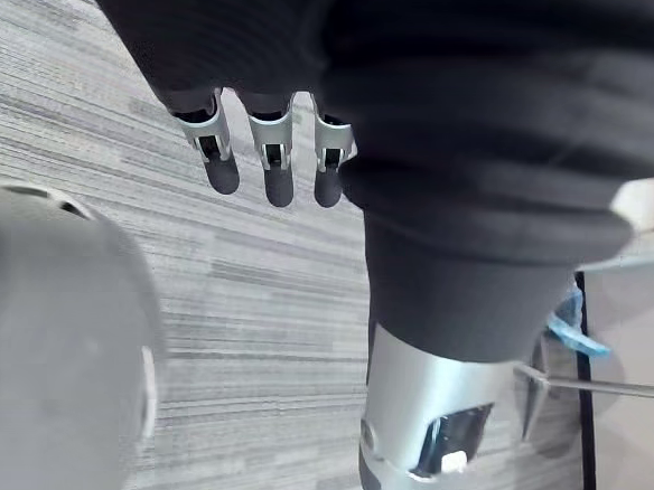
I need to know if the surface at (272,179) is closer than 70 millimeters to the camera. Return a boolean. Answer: false
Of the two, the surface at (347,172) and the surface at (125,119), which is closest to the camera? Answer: The nearer one is the surface at (347,172).
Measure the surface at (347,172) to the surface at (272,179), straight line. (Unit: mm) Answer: It's about 118 millimeters.
